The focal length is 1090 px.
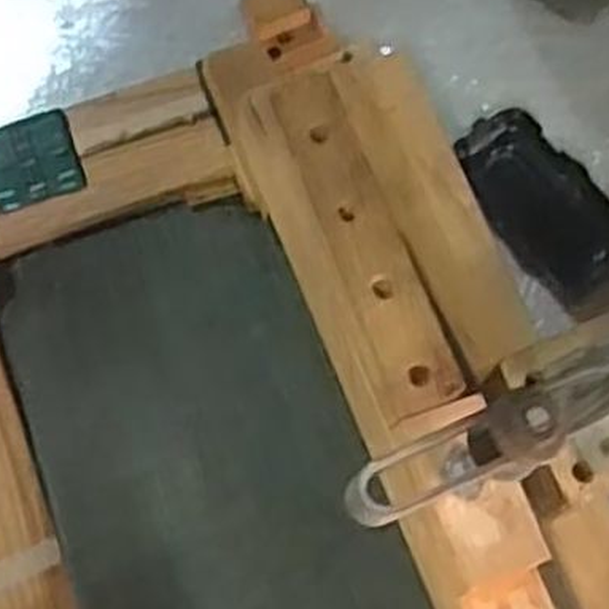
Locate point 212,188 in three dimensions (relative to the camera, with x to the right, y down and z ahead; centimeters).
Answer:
(-4.7, -5.9, 55.6)

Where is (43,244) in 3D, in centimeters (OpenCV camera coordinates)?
(-13.1, -3.1, 55.0)

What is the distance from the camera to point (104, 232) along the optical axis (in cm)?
54.4

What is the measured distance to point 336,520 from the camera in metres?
0.50

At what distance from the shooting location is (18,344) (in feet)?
1.74

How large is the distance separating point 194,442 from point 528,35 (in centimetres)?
31.4

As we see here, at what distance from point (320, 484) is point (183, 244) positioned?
13.4 centimetres

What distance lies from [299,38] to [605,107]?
7.38 inches

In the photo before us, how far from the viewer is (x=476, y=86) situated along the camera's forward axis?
63.7 cm

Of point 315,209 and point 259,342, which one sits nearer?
point 315,209

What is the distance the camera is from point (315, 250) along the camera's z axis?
0.46 m

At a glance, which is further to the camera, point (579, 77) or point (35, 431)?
point (579, 77)

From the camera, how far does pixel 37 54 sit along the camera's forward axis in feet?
2.14

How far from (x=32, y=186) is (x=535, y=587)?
12.18 inches

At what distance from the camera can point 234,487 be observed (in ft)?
1.67

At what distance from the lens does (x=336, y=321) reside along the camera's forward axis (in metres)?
0.45

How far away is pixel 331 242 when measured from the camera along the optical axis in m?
0.46

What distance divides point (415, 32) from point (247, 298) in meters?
0.23

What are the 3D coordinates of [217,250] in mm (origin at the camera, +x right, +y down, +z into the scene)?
(-43, -27, 534)

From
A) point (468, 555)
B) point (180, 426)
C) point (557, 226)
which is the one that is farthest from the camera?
point (557, 226)

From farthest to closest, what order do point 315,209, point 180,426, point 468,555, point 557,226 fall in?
1. point 557,226
2. point 180,426
3. point 315,209
4. point 468,555

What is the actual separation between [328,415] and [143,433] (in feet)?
0.28

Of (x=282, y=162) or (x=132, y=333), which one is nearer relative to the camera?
(x=282, y=162)
